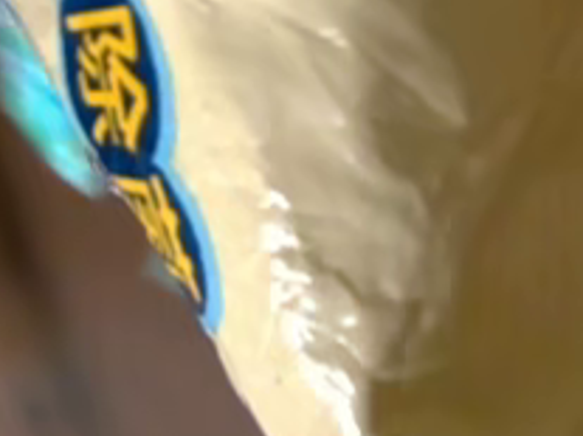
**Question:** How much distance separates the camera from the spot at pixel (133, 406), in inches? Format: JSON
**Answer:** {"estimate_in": 16.5}

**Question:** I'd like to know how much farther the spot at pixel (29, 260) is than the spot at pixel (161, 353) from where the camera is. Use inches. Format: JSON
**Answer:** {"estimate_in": 4.5}

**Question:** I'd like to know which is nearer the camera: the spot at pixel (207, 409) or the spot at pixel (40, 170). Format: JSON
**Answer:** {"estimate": "spot at pixel (207, 409)"}

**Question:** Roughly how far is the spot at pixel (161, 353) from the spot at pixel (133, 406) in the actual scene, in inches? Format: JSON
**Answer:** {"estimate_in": 2.2}

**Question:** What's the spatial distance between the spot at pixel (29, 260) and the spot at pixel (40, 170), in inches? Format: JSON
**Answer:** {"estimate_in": 2.7}

